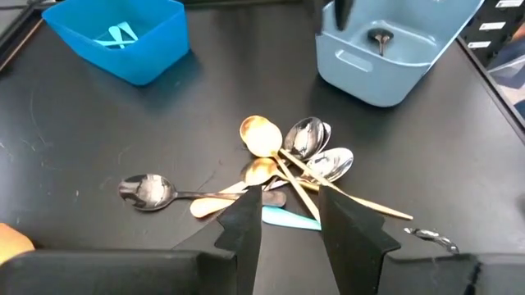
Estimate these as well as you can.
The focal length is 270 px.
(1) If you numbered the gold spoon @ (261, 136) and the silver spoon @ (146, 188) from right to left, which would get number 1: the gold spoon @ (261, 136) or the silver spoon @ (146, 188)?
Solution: the gold spoon
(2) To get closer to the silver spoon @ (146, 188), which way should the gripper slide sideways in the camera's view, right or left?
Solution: left
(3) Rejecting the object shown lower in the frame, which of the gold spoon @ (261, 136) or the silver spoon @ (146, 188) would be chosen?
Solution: the gold spoon
